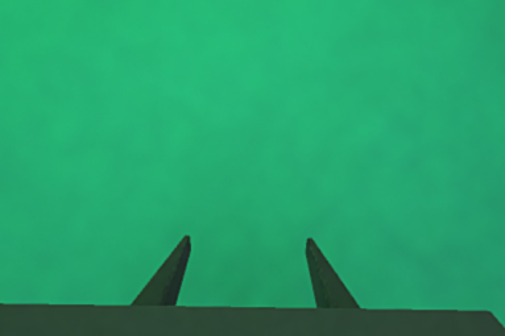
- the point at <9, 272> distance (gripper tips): 133 millimeters
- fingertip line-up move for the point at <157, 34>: 58 millimeters to the left, 91 millimeters up
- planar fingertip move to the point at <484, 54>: 171 millimeters to the right, 78 millimeters up
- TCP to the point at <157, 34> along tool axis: 81 millimeters
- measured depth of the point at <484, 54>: 189 millimeters
